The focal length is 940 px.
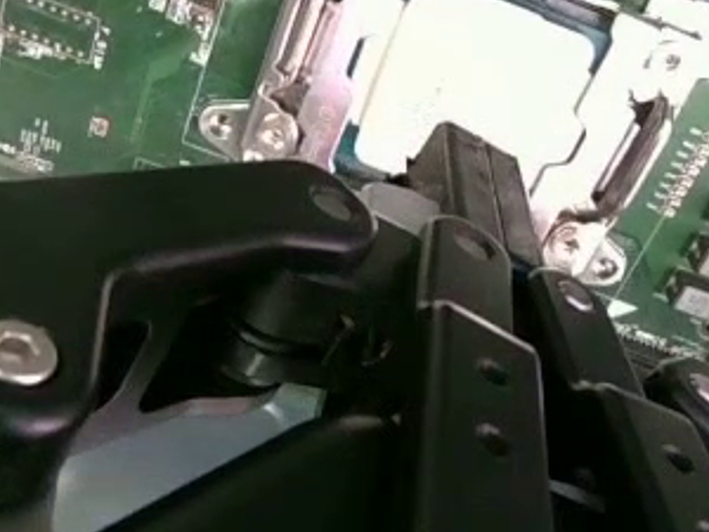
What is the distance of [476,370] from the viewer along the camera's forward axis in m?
0.091

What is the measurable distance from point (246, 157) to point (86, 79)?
3.9cm

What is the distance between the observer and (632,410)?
97 mm

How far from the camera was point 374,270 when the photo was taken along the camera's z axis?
0.114 meters

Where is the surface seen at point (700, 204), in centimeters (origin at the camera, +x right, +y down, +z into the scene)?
(7.8, -1.4, 20.7)

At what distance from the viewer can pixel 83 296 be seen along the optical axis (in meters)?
0.081

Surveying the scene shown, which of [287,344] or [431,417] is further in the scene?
[287,344]

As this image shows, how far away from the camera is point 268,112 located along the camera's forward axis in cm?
20.1

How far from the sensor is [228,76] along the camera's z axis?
0.202m

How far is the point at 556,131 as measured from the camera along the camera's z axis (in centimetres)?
19.4

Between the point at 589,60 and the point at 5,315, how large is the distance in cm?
14.1

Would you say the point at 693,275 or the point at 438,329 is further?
the point at 693,275

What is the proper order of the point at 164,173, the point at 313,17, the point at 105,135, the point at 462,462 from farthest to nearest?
the point at 105,135 > the point at 313,17 > the point at 164,173 > the point at 462,462

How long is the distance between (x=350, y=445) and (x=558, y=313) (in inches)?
1.65

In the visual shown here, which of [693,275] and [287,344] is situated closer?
[287,344]

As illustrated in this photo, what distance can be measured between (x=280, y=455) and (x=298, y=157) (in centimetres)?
12.8

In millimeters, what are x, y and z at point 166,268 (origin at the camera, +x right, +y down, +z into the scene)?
(-18, 0, 91)

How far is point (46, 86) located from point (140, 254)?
0.435 feet

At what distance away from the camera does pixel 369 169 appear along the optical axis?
0.204 metres

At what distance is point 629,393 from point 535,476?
0.098 feet

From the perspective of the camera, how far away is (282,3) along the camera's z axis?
7.56 inches

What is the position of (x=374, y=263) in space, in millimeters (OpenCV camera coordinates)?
(3, 0, 115)

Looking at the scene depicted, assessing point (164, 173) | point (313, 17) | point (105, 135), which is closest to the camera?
point (164, 173)
